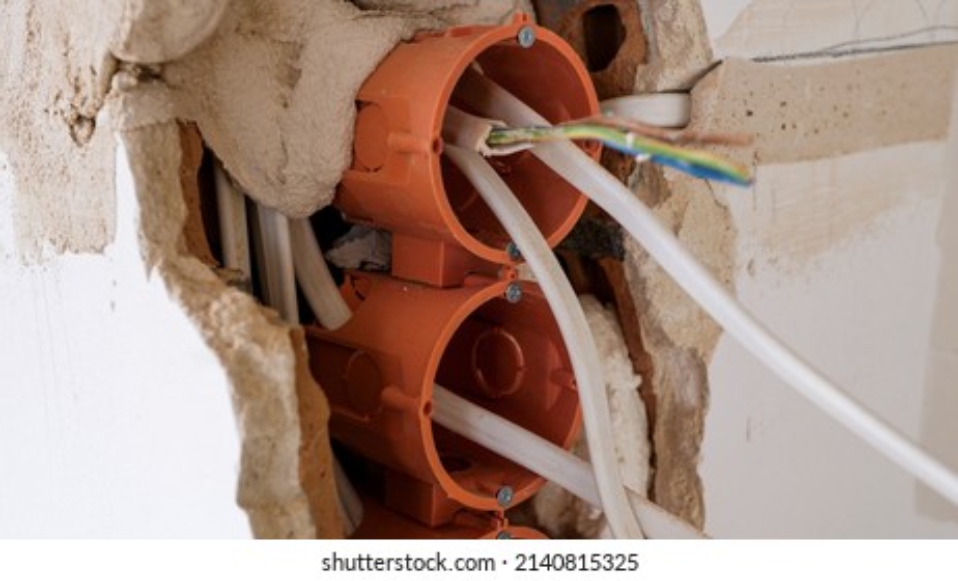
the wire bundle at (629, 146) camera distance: 48cm
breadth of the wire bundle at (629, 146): 1cm
